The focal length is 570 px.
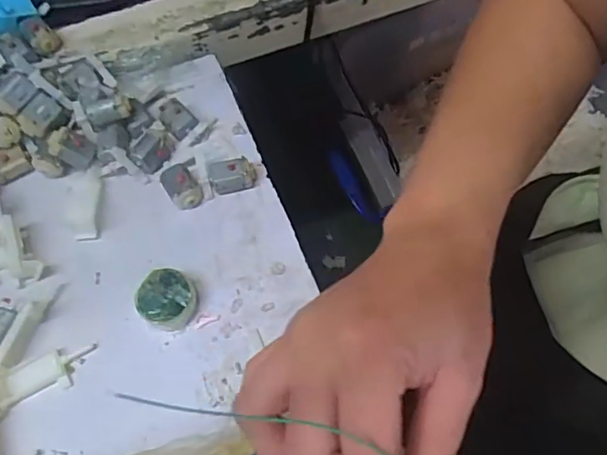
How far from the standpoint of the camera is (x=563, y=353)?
0.356 meters

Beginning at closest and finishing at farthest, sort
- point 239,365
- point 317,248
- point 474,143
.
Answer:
point 474,143
point 239,365
point 317,248

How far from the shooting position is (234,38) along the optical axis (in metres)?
0.443

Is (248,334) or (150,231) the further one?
(150,231)

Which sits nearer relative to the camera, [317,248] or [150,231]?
[150,231]

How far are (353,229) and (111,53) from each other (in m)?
0.787

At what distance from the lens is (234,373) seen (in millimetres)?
320

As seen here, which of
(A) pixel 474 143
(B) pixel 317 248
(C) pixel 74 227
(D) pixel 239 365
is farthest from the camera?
(B) pixel 317 248

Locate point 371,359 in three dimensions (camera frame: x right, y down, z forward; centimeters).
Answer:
(2.5, 4.9, 21.0)

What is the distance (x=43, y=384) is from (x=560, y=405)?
0.301 m

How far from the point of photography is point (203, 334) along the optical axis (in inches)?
13.04

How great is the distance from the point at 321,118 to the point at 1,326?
0.535m

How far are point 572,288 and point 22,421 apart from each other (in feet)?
1.107

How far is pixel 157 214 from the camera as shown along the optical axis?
1.219 feet

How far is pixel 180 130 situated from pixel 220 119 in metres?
0.031

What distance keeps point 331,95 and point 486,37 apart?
1.380 feet

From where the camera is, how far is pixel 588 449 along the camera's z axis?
0.331m

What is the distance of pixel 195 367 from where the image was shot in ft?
1.059

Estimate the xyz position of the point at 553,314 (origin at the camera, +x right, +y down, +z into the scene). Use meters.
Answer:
(0.164, 0.057, 0.371)

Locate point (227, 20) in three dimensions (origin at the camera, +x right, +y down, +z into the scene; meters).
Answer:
(-0.058, -0.156, 0.429)

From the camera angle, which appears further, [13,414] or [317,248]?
[317,248]

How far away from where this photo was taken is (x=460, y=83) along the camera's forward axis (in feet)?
1.030

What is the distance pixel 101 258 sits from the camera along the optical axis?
1.163ft
